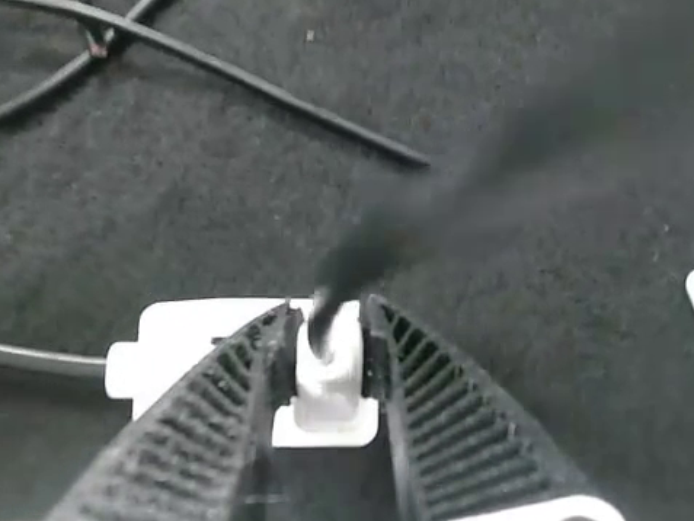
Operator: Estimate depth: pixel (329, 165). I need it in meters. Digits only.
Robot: 0.167
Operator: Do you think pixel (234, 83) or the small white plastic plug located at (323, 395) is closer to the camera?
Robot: small white plastic plug located at (323, 395)
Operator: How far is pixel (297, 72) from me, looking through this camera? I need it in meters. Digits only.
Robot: 0.174
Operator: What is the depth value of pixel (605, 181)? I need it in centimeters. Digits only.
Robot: 16.7
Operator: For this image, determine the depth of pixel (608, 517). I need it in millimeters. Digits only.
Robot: 79
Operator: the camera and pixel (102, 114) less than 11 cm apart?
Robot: nope
